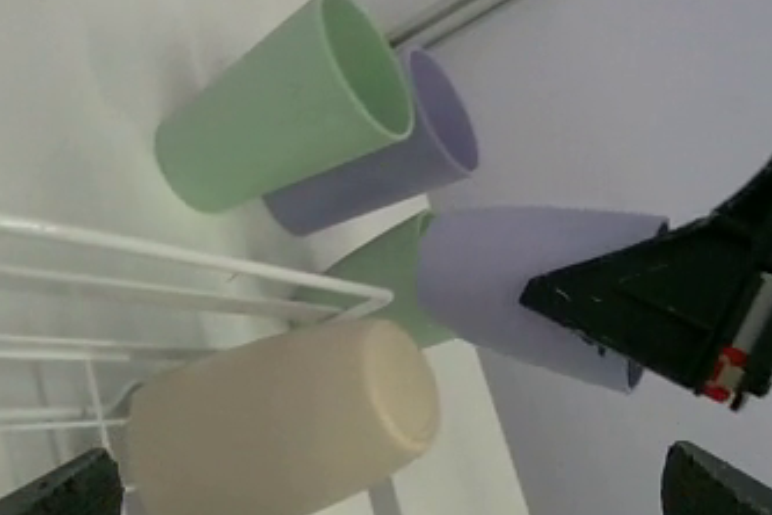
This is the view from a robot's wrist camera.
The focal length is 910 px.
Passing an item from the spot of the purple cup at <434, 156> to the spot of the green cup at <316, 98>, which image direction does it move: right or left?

left

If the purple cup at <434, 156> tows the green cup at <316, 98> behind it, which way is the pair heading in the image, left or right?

right

